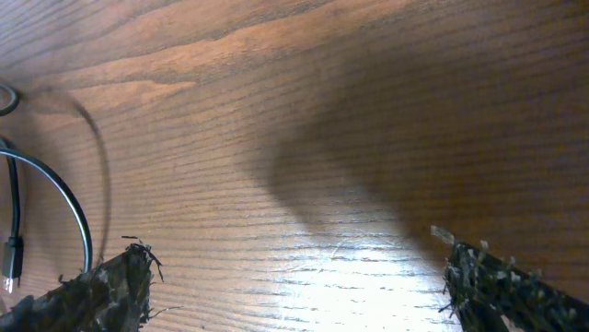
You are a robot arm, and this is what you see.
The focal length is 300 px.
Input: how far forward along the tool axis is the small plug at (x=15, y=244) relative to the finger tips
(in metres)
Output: 0.116 m or so.
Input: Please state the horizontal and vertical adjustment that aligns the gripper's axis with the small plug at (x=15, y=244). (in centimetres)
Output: You'd move 22.3 cm left and 8.6 cm down.
